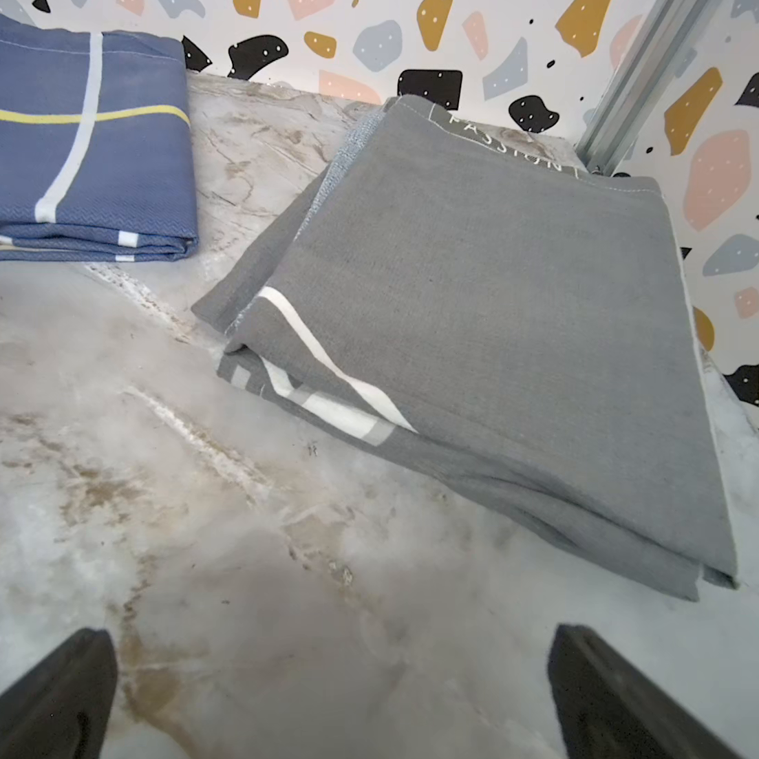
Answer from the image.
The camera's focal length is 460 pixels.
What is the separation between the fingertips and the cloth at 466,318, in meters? 0.148 metres
